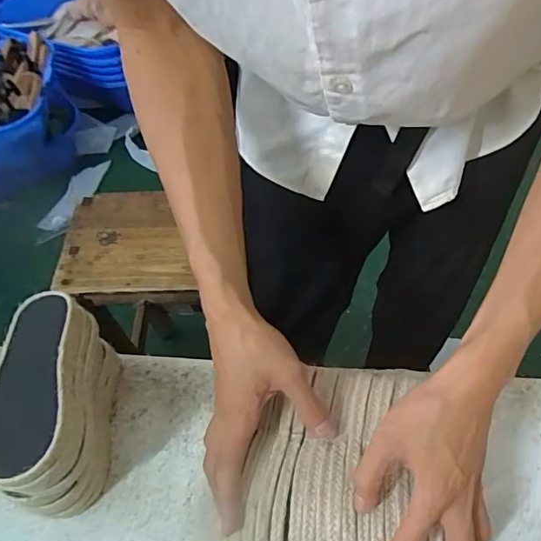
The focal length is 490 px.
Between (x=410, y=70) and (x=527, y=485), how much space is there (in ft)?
1.16

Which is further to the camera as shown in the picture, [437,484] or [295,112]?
[295,112]

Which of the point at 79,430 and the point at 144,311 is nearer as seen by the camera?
the point at 79,430

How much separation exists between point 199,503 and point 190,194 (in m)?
0.27

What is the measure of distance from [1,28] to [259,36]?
1654 mm

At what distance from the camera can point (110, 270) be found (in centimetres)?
86.1

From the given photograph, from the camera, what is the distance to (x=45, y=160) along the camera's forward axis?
1.54 meters

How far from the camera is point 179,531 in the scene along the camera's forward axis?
40.9 centimetres

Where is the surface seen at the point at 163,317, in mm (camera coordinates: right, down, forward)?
(-259, 128, 1251)

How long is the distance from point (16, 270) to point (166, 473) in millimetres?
1342

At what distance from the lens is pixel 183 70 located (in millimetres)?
410

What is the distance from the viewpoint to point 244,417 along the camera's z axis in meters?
0.37

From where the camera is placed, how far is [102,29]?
72.96 inches

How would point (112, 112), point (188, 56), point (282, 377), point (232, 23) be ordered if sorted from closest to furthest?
1. point (232, 23)
2. point (282, 377)
3. point (188, 56)
4. point (112, 112)

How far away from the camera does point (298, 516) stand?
342mm

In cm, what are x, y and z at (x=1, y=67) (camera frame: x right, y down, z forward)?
(-70.0, -51.4, 151.7)

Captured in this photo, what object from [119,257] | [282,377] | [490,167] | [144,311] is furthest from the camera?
[144,311]

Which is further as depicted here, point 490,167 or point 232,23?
point 490,167

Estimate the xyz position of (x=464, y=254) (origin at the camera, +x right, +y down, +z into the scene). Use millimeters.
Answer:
(243, -17, 600)

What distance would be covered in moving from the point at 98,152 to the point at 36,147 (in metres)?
0.19

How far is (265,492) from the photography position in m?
0.35

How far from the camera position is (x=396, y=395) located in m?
0.41

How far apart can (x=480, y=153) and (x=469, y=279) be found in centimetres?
19.8
